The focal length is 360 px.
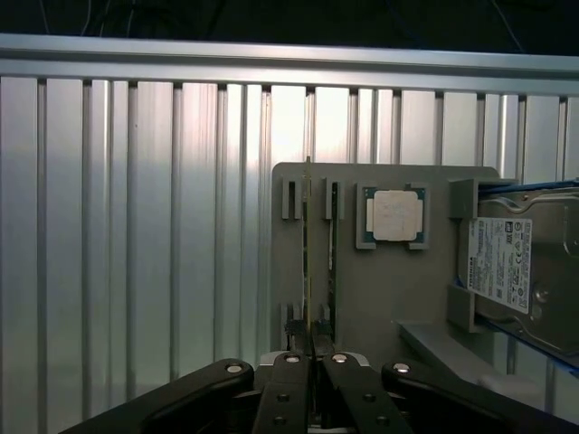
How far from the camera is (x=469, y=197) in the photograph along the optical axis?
0.950 feet

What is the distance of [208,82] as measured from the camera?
0.32 m

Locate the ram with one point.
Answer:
(308,244)

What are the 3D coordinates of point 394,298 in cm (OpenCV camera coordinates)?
(9.6, 7.0, 32.0)

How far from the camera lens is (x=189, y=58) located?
31.6 centimetres

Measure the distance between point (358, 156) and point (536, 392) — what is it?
0.21m

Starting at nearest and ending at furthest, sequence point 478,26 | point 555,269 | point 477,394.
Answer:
point 477,394 → point 555,269 → point 478,26

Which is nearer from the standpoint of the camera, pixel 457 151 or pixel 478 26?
pixel 457 151

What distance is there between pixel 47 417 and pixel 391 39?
1245 mm

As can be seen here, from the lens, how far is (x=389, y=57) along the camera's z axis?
323 mm

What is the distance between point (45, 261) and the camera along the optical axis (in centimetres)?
31.8

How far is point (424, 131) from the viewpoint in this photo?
32.8 cm

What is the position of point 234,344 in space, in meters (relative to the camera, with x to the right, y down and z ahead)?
(-0.049, 0.113, 0.326)

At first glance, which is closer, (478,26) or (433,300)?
(433,300)

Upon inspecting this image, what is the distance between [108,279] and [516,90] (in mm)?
415

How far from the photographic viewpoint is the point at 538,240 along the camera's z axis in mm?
219

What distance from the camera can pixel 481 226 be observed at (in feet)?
0.92

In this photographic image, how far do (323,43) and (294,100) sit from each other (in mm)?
924
